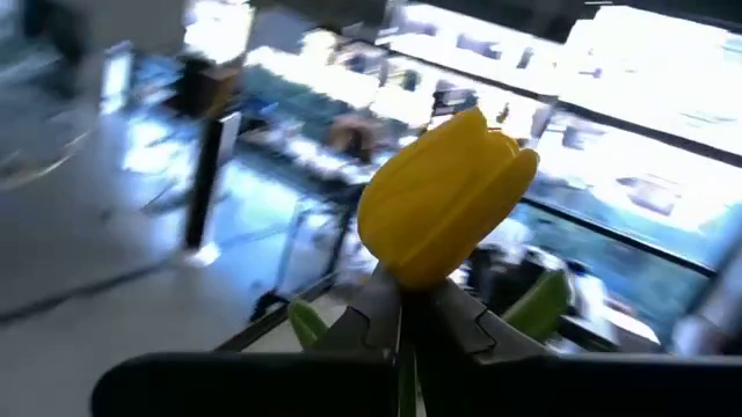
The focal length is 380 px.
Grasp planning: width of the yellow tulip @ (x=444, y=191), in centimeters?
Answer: About 2.8 centimeters across.
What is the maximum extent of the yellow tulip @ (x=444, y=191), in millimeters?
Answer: My estimate is 39 millimeters.
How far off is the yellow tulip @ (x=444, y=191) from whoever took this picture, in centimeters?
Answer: It's about 8.2 centimeters away.
